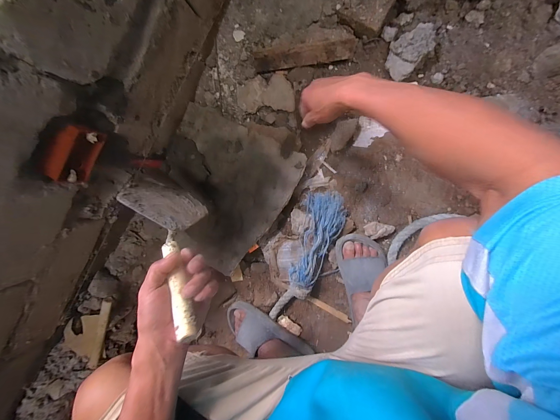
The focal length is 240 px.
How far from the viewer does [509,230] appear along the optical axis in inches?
7.35

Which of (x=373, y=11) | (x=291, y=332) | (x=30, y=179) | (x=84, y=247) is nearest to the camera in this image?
(x=30, y=179)

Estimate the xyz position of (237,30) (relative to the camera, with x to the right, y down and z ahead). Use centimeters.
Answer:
(-10.4, -43.9, 59.7)

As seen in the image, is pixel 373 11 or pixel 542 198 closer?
pixel 542 198

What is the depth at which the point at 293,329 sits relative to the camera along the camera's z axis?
706 millimetres

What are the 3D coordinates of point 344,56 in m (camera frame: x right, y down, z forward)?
(0.155, -0.367, 0.582)

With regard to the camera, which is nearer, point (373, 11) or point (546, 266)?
point (546, 266)

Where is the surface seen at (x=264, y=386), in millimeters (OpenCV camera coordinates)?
(-28, 308, 426)

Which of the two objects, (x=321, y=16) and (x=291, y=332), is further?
(x=291, y=332)

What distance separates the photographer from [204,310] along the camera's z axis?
368 millimetres

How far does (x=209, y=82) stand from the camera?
645 millimetres

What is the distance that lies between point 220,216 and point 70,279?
412 millimetres

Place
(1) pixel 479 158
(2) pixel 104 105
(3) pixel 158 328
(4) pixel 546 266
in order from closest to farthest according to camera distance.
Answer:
(4) pixel 546 266, (1) pixel 479 158, (3) pixel 158 328, (2) pixel 104 105

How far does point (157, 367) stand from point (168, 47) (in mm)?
567

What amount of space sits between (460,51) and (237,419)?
0.85m

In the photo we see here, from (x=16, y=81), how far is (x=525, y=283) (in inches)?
23.09

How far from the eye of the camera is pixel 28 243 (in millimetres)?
461

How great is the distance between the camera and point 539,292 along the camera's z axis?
0.16 m

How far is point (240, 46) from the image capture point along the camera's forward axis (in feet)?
1.99

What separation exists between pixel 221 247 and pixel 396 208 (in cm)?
47.8

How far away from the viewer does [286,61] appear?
595mm

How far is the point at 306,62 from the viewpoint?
1.934 feet

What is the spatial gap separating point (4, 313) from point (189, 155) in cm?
51.6
